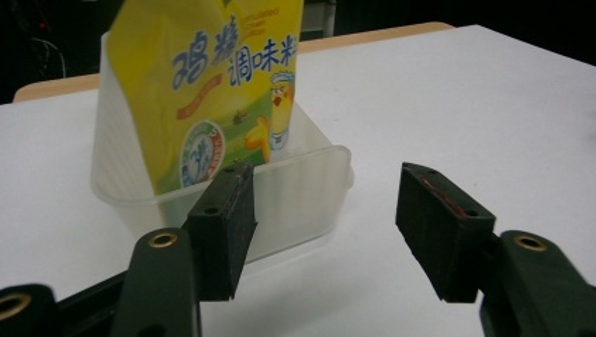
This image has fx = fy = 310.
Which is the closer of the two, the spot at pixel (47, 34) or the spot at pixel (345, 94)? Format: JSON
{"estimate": "spot at pixel (345, 94)"}
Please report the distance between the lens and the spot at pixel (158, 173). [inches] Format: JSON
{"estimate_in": 5.0}
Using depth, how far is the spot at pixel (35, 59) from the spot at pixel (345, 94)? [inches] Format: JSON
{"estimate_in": 60.7}
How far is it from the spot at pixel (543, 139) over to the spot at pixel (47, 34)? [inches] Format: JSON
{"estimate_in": 77.9}
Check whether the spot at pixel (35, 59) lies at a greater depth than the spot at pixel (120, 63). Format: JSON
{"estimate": true}
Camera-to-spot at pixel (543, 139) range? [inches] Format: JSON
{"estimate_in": 13.0}
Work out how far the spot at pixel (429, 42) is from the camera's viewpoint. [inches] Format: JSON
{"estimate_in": 21.0}
